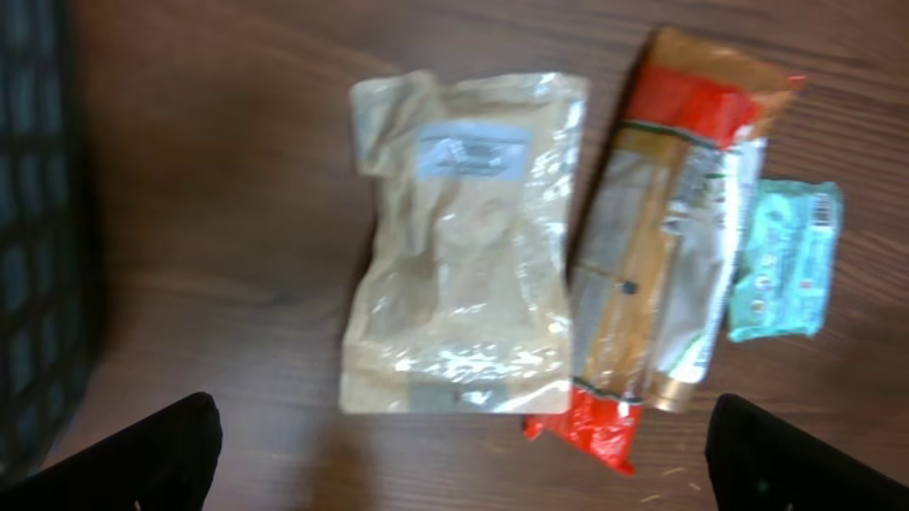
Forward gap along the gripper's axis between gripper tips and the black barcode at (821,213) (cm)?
26.1 centimeters.
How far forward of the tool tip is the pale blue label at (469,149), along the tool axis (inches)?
8.2 inches.
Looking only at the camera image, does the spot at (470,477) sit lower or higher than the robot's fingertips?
Lower.
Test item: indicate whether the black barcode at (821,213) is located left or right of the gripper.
Right.
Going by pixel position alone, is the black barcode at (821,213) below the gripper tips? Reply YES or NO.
NO.
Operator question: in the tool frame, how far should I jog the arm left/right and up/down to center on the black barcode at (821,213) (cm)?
Right: 28.1 centimeters and down: 5.3 centimeters.
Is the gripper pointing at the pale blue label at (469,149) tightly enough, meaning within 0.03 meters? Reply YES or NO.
YES.
